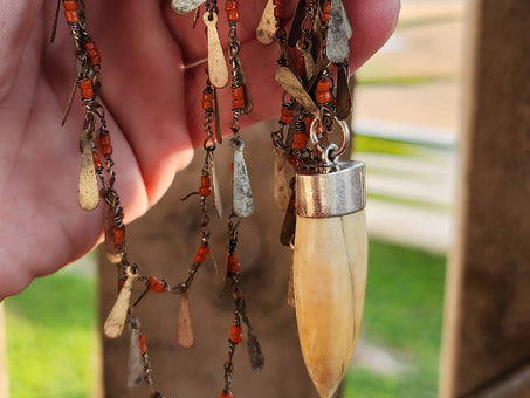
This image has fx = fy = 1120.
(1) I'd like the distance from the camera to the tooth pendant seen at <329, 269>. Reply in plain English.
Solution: Roughly 22.5 cm.
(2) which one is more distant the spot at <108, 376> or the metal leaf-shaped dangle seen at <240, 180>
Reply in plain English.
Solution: Farther: the spot at <108, 376>
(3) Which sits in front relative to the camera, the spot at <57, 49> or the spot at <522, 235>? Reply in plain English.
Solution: The spot at <57, 49>.
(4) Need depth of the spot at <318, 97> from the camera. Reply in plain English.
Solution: The camera is 23.0 cm from the spot at <318, 97>.
